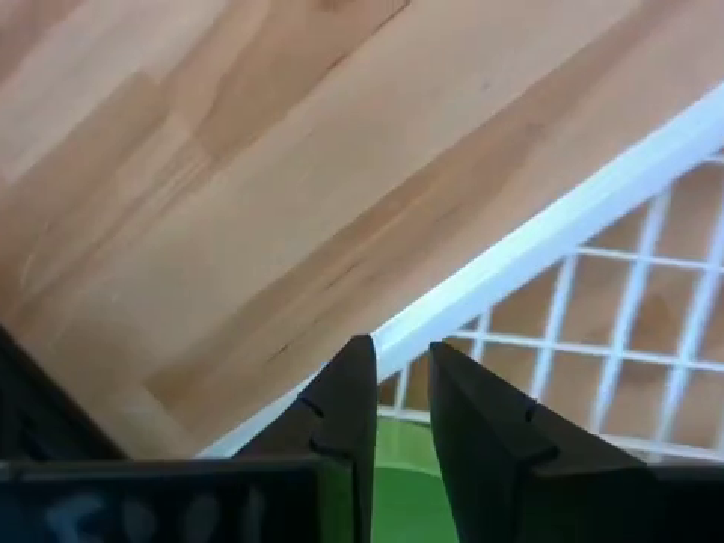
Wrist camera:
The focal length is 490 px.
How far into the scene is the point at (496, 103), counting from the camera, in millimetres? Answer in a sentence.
The distance from the camera to the point at (496, 103) is 167 mm.
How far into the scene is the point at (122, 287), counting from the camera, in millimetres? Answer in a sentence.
The distance from the camera to the point at (122, 287) is 190 mm.
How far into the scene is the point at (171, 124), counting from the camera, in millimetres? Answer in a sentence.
The distance from the camera to the point at (171, 124) is 173 mm.
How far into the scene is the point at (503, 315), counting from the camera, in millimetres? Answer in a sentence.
The distance from the camera to the point at (503, 315) is 176 mm.
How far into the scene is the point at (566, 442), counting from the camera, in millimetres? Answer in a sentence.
The distance from the camera to the point at (566, 442) is 63 mm.
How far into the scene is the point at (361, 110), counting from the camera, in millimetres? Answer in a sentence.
The distance from the camera to the point at (361, 110) is 169 mm.
